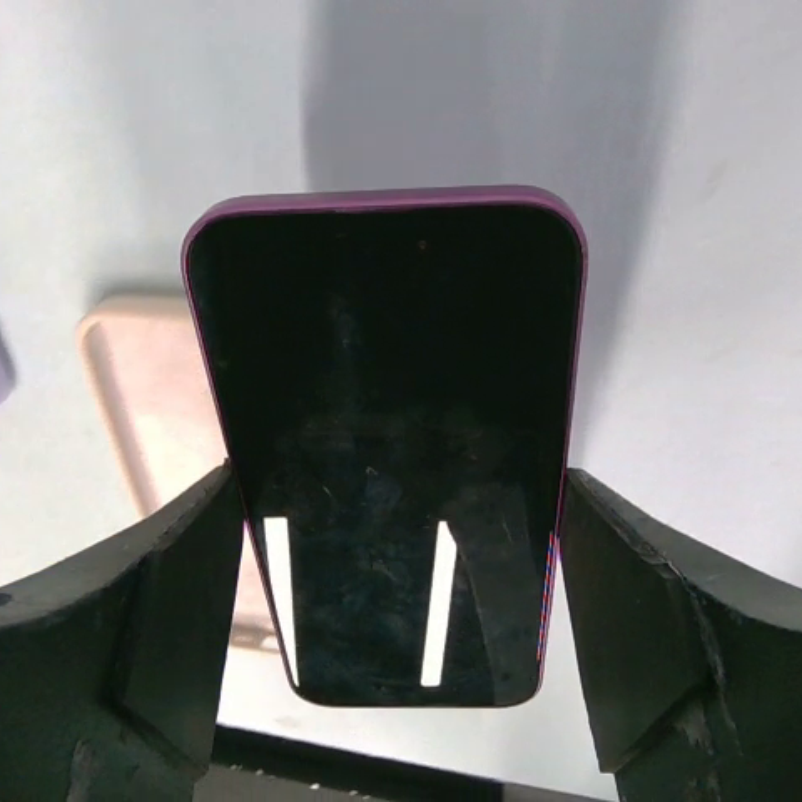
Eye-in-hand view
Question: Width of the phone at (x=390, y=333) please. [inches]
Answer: Just about 2.7 in.

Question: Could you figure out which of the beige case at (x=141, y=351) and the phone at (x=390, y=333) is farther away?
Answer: The beige case.

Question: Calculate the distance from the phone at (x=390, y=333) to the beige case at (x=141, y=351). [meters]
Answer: About 0.108 m, straight-line.

